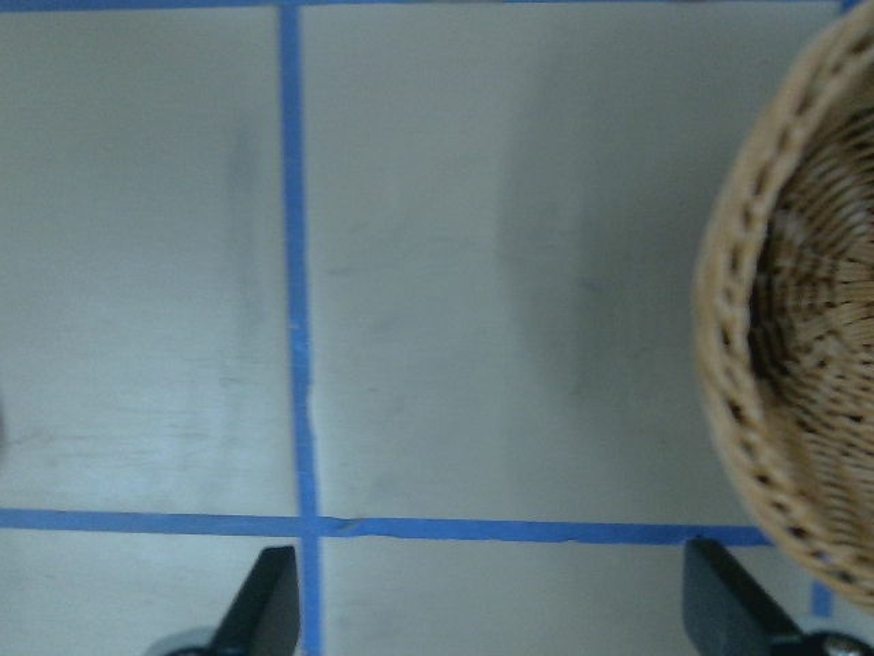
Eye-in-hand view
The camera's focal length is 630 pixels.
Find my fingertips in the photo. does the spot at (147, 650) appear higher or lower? Lower.
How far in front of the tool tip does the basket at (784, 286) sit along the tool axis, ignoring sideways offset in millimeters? 105 millimeters.
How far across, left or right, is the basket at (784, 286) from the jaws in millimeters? Right by 129 millimeters.
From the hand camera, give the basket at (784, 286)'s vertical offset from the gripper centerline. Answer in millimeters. Up by 66 millimeters.
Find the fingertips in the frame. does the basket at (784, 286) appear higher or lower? Higher.
